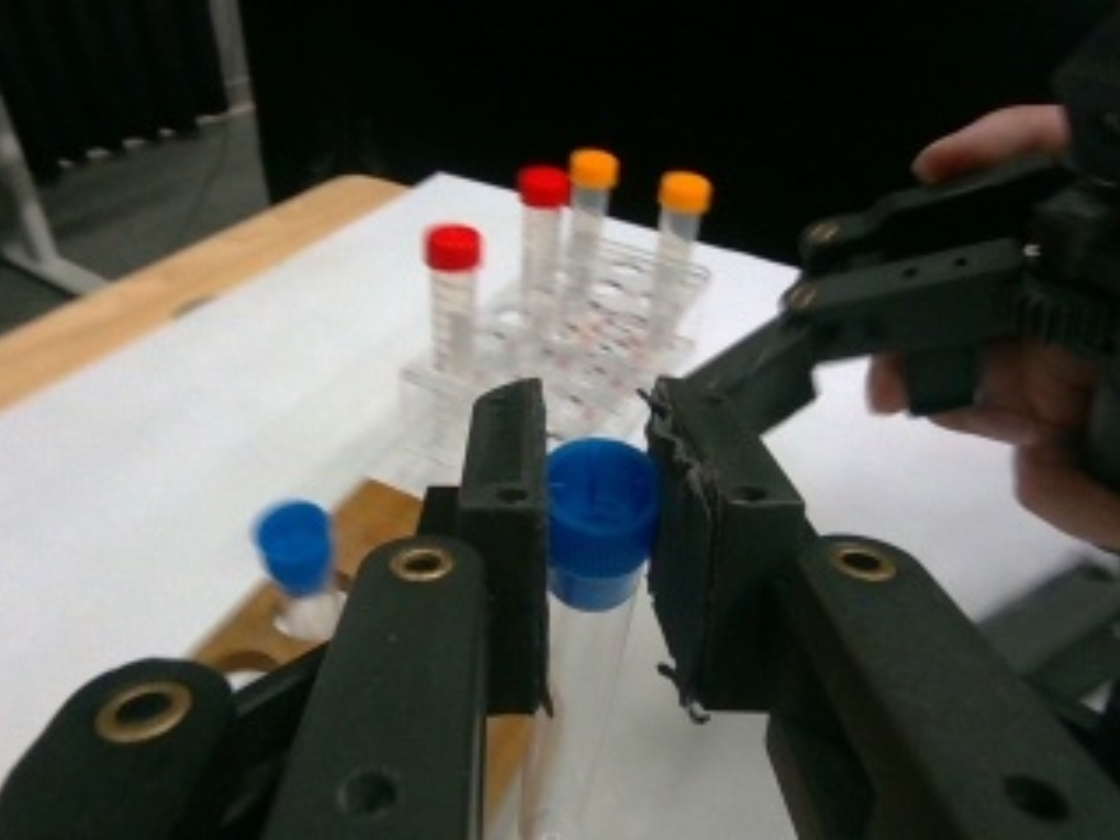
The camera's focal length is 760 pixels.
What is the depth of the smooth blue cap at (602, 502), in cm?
9.5
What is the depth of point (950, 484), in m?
0.372
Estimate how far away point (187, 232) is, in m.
1.914
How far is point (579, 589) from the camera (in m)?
0.093
